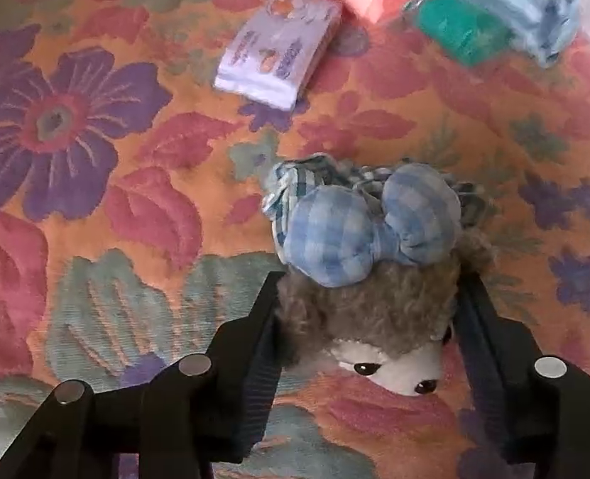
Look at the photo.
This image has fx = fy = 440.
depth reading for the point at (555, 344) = 13cm
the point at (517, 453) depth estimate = 6cm
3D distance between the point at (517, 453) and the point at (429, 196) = 6cm
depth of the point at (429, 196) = 10cm
